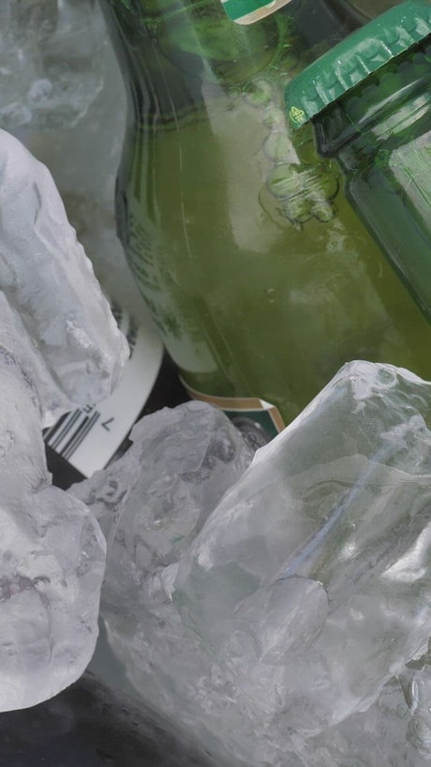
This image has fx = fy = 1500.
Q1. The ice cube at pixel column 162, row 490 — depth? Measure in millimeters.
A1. 255

